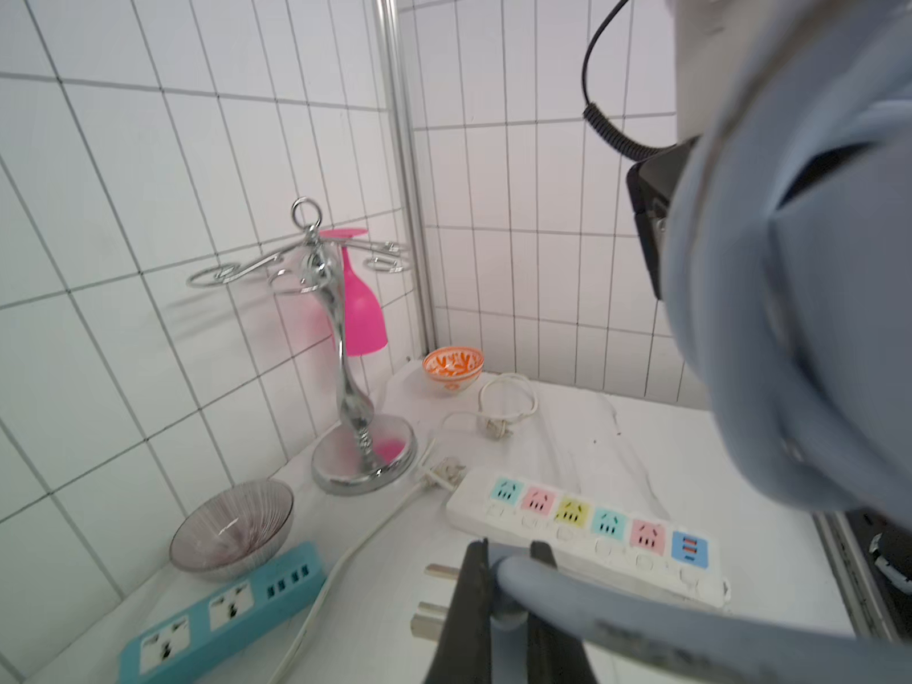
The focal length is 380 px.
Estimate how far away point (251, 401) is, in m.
0.531
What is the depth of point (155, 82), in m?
0.390
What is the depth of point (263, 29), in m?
0.482
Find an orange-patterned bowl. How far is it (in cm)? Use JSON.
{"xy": [452, 364], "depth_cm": 74.8}
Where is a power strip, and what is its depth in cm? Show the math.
Location: (183, 647)
Opposite edges: (206, 597), (237, 651)
Size in pixels = √((237 − 206)² + (651 − 597)²) = 62 px
Actual size ≈ 5.5 cm
Distance from the camera = focal length × actual size / size in pixels = 380 × 5.5 / 62 = 33.7 cm
